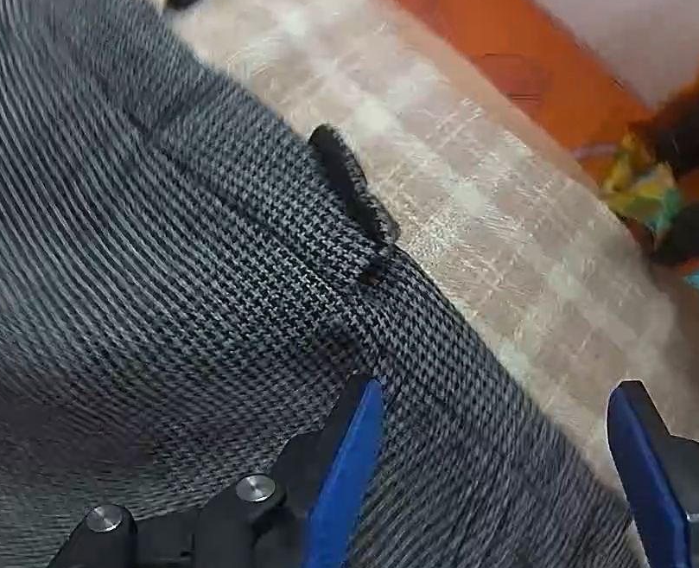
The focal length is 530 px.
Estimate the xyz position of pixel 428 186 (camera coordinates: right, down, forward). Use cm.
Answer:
(2.7, -3.3, 17.9)

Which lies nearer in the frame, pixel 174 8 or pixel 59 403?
pixel 59 403

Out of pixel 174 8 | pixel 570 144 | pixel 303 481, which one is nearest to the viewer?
pixel 303 481

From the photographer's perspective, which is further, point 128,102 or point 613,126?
point 613,126

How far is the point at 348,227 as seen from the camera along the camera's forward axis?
0.438 ft

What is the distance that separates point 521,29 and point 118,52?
0.179 metres

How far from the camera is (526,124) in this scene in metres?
0.200

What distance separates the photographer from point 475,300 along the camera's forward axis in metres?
0.169

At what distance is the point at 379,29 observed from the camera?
0.198 meters

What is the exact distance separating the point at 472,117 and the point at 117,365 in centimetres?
15.2

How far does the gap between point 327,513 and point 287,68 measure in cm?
15.3

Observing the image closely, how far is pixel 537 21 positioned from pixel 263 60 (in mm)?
139

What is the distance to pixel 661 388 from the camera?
0.559ft

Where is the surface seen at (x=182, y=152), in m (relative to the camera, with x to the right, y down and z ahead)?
(-0.045, -0.033, 0.132)

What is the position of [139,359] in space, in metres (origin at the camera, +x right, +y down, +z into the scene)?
(-0.050, 0.017, 0.116)

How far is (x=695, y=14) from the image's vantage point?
0.163 m

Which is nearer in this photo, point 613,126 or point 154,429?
point 154,429

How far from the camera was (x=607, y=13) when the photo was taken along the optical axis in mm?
195

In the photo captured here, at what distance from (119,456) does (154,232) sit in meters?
0.053

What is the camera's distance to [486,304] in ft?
0.554

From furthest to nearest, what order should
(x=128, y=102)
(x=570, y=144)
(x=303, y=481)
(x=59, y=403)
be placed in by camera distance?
(x=570, y=144)
(x=128, y=102)
(x=59, y=403)
(x=303, y=481)

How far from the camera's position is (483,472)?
135mm

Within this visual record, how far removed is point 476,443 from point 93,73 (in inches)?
5.86
